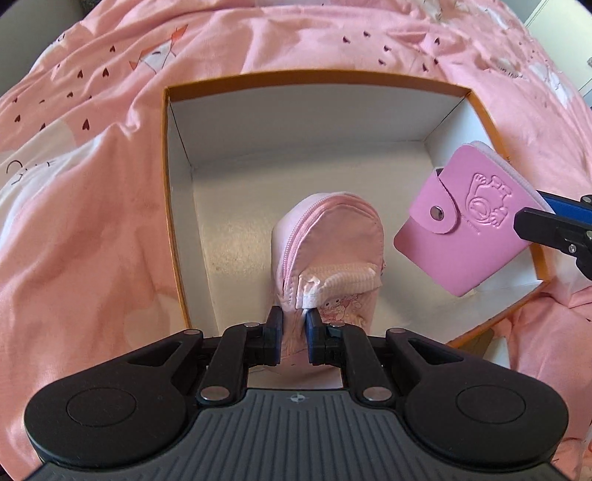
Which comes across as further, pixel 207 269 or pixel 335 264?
pixel 207 269

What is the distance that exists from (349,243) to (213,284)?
0.477 ft

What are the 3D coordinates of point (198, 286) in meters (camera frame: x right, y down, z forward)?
(-0.072, 0.029, 0.194)

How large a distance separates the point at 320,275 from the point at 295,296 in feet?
0.054

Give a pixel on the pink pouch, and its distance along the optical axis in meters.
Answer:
[329,255], 0.142 meters

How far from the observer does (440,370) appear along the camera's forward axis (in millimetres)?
66

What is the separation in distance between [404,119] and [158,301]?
0.312 meters

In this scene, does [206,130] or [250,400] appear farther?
[206,130]

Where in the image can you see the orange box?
[173, 192]

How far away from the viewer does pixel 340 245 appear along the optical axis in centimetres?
14.2

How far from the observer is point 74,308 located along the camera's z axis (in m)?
0.142

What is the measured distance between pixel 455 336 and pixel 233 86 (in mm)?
231

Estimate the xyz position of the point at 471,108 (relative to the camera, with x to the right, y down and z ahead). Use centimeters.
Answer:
(18.3, -14.6, 21.9)

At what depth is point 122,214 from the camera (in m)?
0.223

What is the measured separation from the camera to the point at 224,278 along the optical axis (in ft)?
0.800

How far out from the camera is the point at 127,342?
166 mm

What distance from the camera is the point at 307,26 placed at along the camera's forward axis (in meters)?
0.343

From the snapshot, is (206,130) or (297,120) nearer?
(206,130)

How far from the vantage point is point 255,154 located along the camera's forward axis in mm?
274
